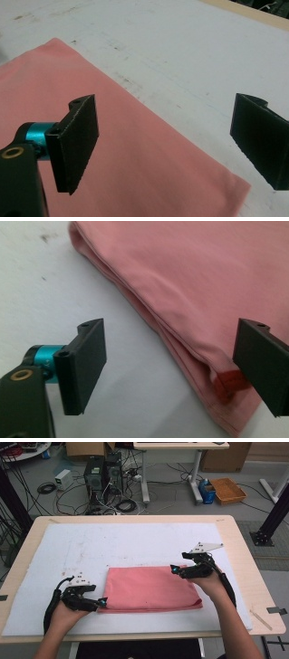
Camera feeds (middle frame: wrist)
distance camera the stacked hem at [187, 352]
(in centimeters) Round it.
I'd say 10 centimeters.
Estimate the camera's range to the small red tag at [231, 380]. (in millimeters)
Looks like 94 millimeters.
